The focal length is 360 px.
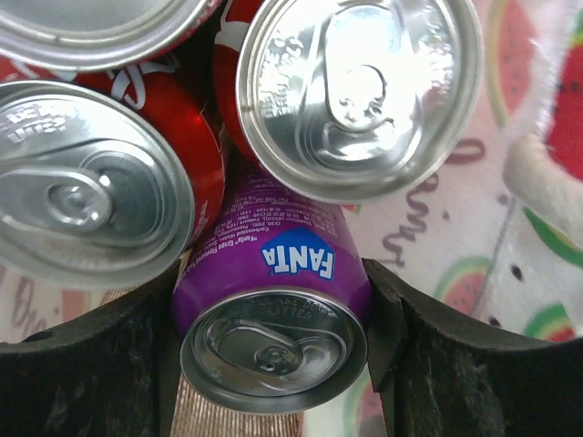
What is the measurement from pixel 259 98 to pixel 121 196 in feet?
0.128

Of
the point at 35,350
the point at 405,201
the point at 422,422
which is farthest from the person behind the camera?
the point at 405,201

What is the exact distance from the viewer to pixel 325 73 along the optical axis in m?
0.074

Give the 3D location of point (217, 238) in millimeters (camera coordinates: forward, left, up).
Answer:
(98, 21, -5)

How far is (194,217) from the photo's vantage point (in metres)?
0.088

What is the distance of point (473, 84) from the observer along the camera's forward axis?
3.08 inches

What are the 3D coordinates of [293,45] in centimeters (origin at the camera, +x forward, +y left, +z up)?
(7.0, 0.0, 3.5)

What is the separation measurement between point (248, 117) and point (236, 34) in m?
0.017

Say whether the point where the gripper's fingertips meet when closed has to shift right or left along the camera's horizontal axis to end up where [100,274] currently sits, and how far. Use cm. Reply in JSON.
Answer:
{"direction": "left", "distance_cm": 4.4}

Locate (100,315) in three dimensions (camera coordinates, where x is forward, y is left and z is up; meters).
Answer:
(0.088, 0.048, -0.024)

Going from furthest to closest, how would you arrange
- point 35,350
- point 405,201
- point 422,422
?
point 405,201 > point 422,422 > point 35,350

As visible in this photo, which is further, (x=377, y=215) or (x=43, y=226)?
(x=377, y=215)

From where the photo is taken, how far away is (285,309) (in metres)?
0.088

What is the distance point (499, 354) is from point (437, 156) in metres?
0.052

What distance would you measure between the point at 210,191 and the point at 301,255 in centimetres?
2.8

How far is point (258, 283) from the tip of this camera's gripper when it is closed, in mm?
63

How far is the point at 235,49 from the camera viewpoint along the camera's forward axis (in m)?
0.073

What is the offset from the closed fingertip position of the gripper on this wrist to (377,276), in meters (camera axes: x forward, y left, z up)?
(-0.032, -0.034, 0.000)

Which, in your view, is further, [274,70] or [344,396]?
[344,396]

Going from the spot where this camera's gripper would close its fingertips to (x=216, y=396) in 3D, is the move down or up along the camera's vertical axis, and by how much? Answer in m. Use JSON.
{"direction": "down", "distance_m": 0.032}

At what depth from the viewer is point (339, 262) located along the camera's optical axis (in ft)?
0.315

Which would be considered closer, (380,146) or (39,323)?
(380,146)

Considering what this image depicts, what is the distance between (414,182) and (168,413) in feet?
0.321

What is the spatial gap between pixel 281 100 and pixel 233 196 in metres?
0.042

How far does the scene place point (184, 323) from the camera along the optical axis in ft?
0.309

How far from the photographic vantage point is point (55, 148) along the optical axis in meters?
0.076

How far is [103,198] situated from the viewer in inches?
3.20
